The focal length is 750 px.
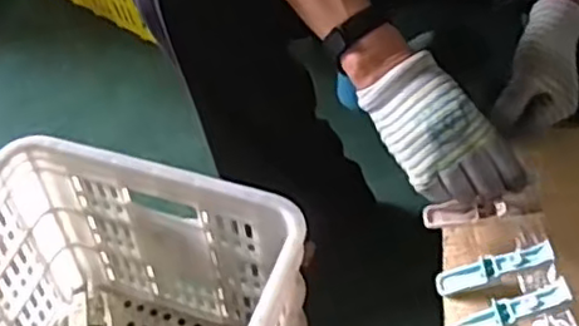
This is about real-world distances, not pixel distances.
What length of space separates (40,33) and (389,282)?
2.841 feet

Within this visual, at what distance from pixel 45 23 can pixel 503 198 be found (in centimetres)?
108.3

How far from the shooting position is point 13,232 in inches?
33.91

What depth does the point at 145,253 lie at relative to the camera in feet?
3.058

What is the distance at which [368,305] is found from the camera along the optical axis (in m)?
0.980

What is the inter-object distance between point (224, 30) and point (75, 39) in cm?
70.5

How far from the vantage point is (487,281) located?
669 mm

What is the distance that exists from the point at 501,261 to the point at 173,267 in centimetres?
42.1

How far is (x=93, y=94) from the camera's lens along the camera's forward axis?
1.318m

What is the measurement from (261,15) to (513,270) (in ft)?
1.324

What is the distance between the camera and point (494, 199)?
678 millimetres

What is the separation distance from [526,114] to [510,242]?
145 mm

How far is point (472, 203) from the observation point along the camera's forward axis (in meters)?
0.684

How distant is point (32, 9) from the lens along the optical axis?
4.923 ft

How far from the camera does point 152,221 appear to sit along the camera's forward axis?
0.870 metres

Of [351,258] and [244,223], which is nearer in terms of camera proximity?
[244,223]

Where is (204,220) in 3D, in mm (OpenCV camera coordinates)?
(-95, 62, 833)

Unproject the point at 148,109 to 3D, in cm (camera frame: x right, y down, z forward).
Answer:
(-24.6, -9.3, 129.8)

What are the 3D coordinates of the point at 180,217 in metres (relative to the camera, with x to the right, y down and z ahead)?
(-0.122, 0.059, 0.839)
